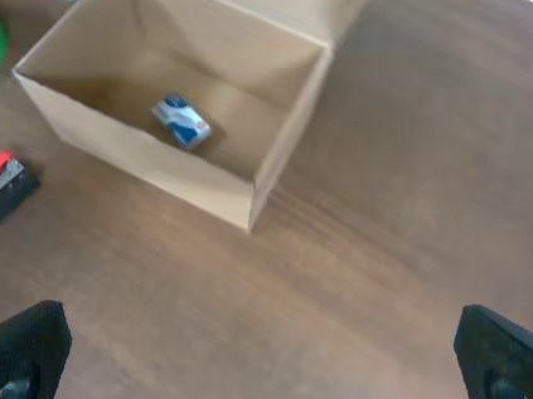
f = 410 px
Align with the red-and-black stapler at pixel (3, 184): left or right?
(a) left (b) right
(a)
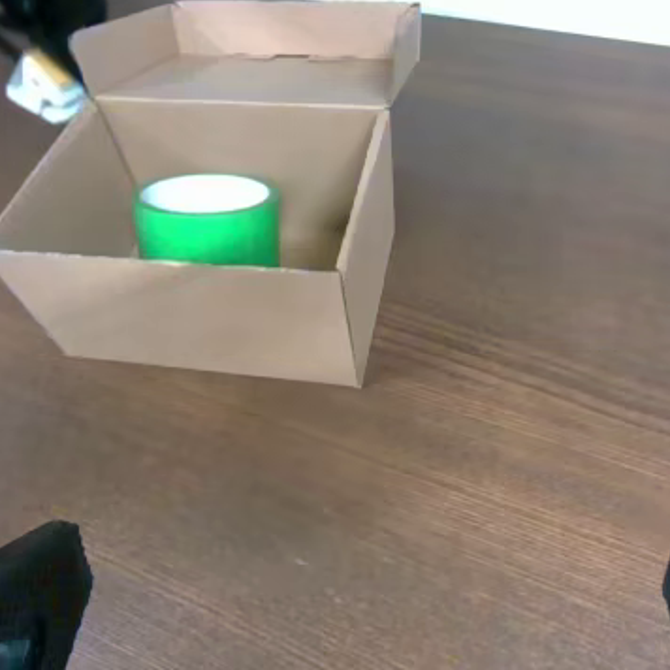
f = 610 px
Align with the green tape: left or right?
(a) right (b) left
(b)
